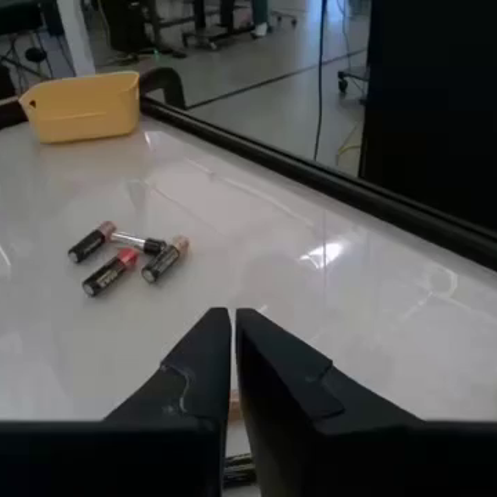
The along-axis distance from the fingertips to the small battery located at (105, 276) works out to 8.3 in.
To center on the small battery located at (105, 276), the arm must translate left.
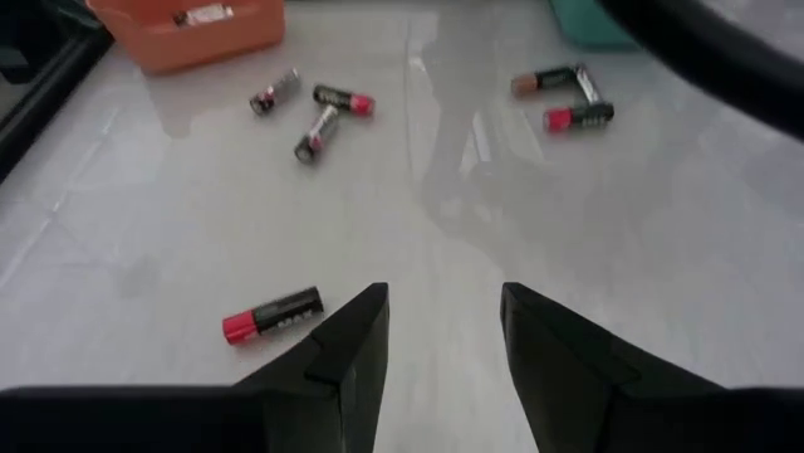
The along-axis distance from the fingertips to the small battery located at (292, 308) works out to 3.3 in.
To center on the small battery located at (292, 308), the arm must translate left.
